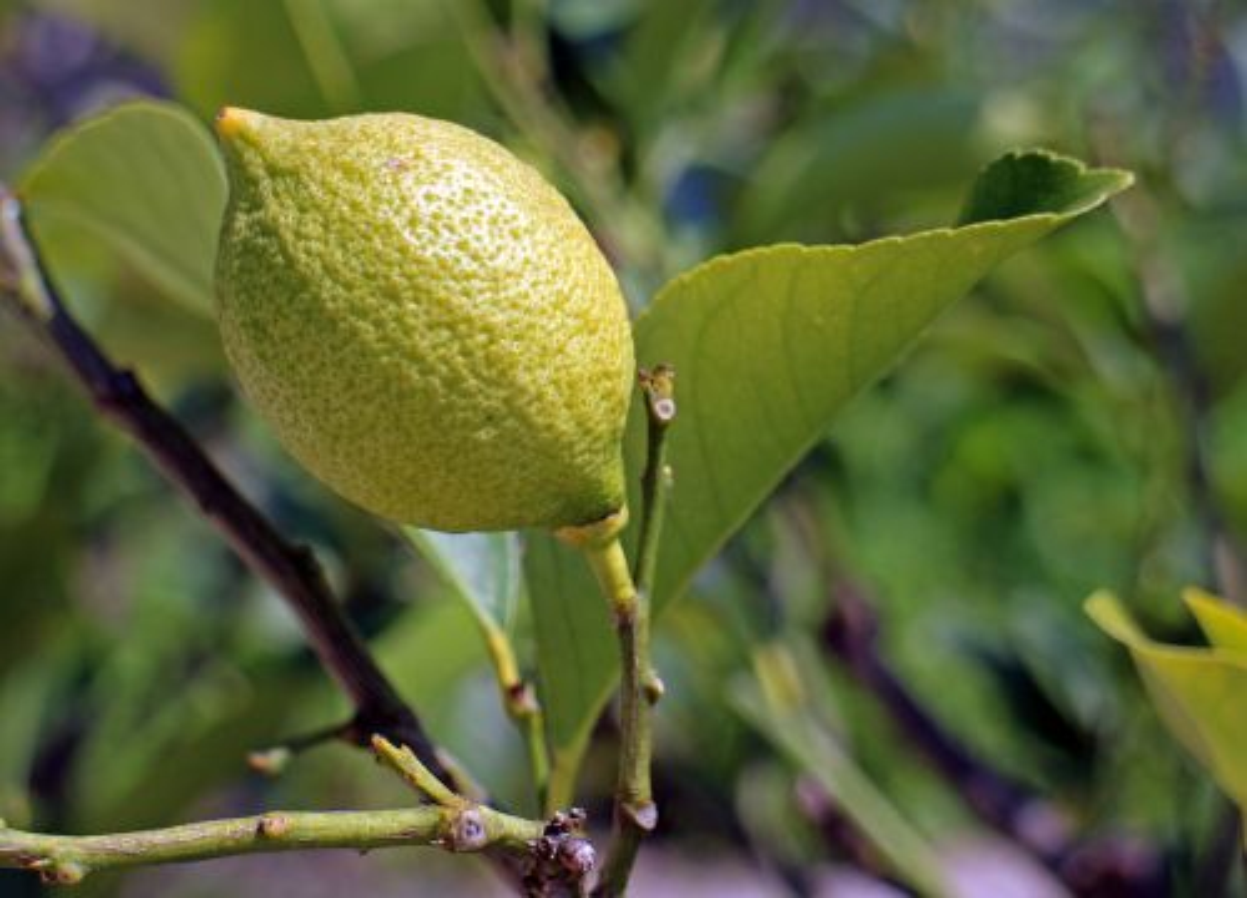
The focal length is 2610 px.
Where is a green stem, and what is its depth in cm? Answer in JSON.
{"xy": [629, 689], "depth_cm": 35.4}
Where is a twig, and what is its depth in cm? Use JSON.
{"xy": [519, 704], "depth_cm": 40.8}
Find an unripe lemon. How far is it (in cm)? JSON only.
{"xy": [422, 320], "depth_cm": 34.2}
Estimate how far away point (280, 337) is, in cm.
34.0
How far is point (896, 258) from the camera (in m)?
0.377
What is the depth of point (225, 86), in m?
0.536
